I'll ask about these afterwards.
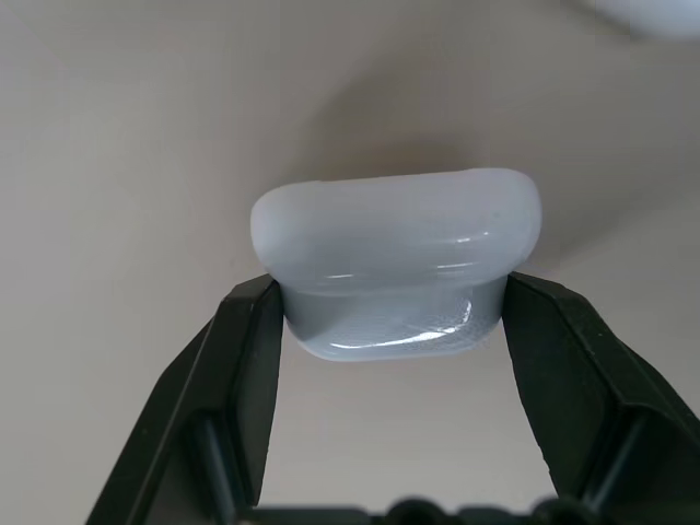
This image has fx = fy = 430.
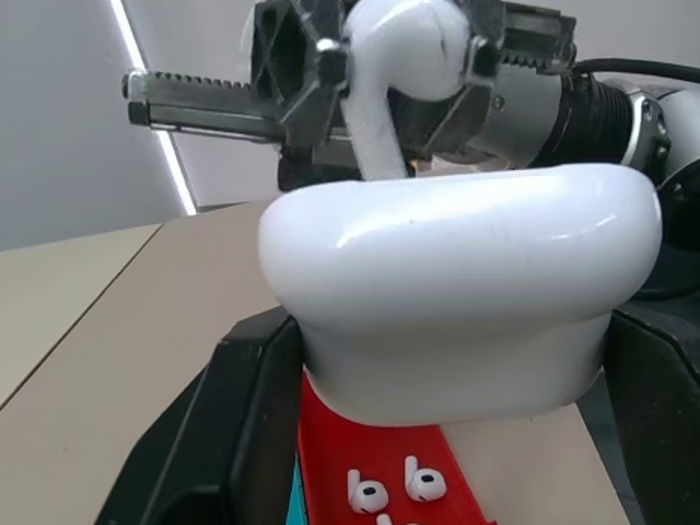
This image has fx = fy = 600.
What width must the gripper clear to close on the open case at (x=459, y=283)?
approx. 0.049 m
